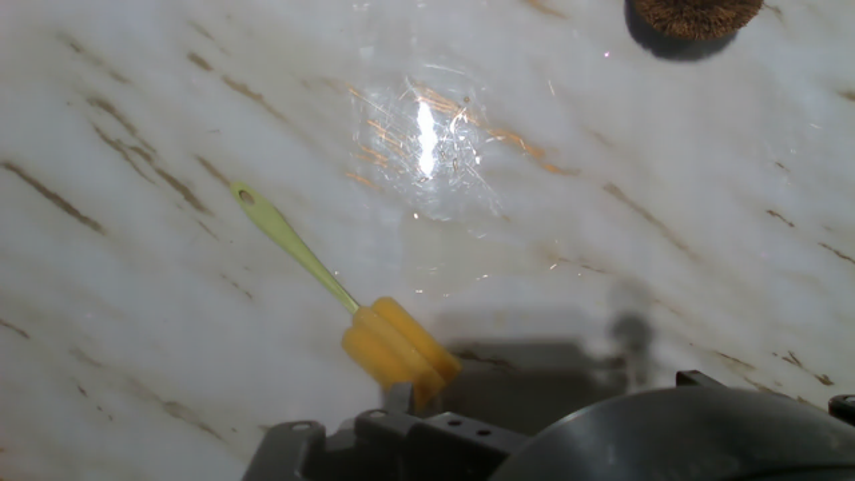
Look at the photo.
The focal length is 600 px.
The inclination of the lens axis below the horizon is 88 degrees.
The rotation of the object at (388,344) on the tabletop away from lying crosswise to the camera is 41 degrees.
